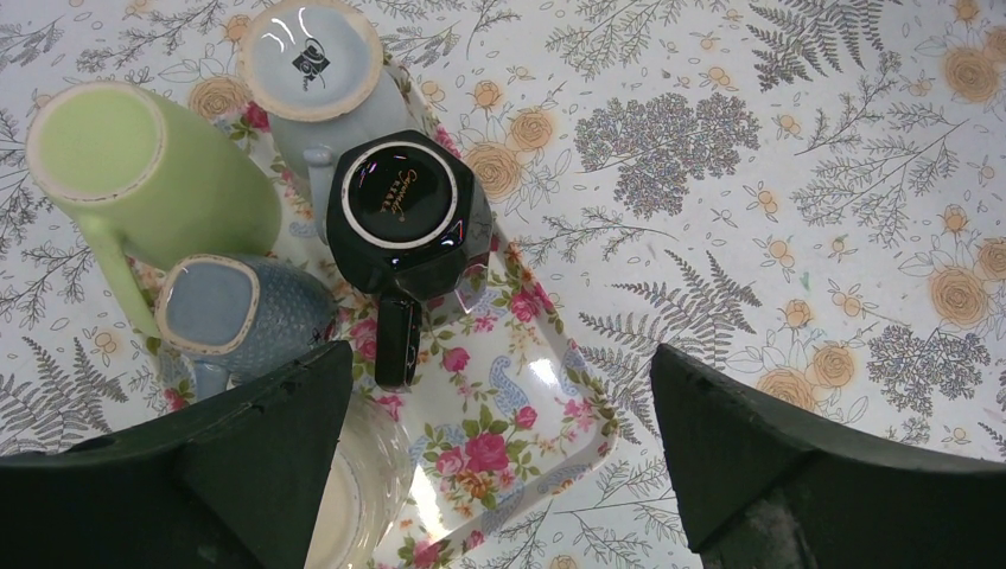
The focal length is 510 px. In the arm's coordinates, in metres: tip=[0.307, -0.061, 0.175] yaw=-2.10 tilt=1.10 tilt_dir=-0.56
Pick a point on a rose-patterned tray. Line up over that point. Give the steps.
Rose-patterned tray: pixel (571, 392)
Going straight down, the gripper lands at: (485, 380)
Offset right in the image ≈ 0.052 m
Offset up in the image ≈ -0.007 m
Image right, in the arm's axes = (cos(yaw), sin(yaw)) = (cos(-2.10), sin(-2.10)) = (-0.505, -0.863)
Image up, in the arm's axes = (-sin(yaw), cos(yaw)) = (0.863, -0.505)
Move = offset right × image right + offset up × image up = 0.052 × (-0.505, -0.863) + (-0.007) × (0.863, -0.505) = (-0.032, -0.041) m
Target = tip + move = (0.307, -0.061) + (-0.032, -0.041) = (0.275, -0.102) m
Distance to move = √((-0.032)² + (-0.041)²) = 0.052 m
Lined up already (within 0.02 m)? 0.052 ≥ 0.02, so no
